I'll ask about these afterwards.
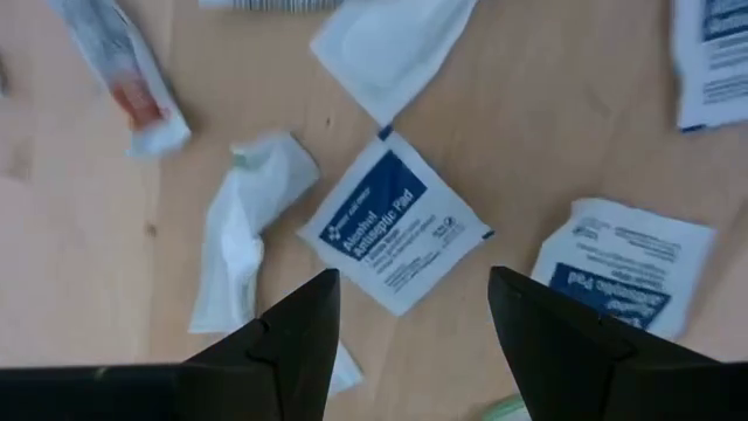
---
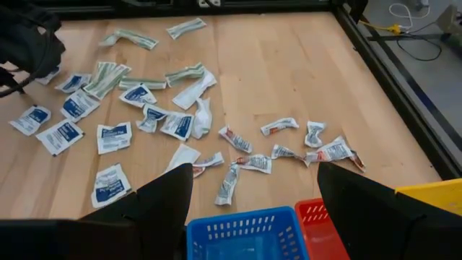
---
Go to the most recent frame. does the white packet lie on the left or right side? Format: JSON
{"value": "left"}
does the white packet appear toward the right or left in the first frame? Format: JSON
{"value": "right"}
